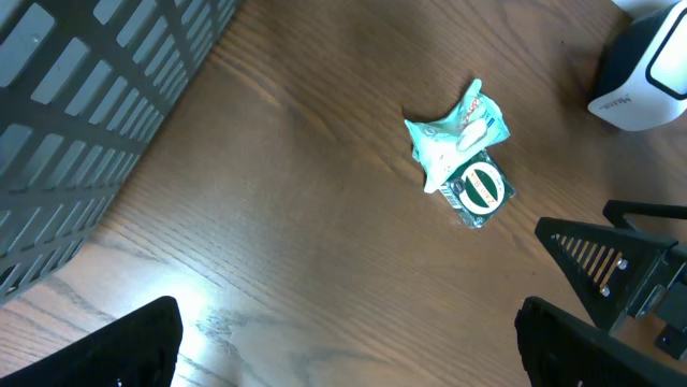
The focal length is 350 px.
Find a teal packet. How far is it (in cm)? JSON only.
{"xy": [449, 139], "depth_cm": 35.0}
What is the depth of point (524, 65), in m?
0.418
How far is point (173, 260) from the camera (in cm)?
32.5
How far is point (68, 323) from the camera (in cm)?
30.5
